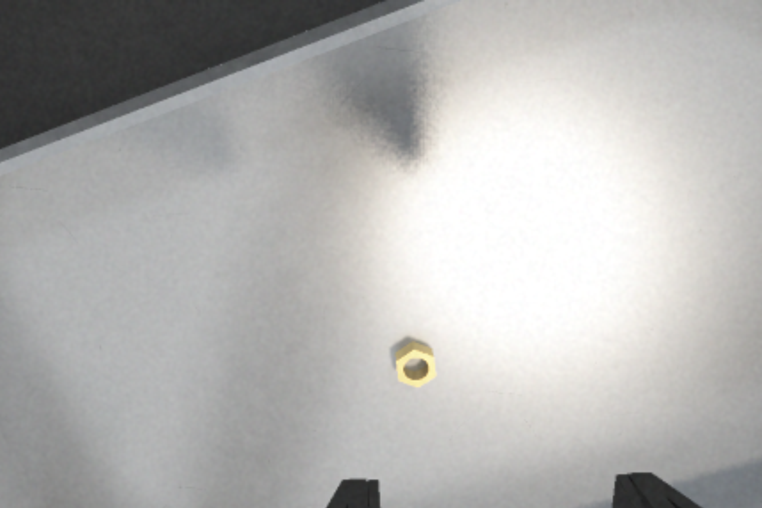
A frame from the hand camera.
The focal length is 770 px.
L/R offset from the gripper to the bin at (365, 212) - left 2 cm
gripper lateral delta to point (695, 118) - right 8 cm
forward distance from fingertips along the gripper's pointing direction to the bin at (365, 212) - 12 cm
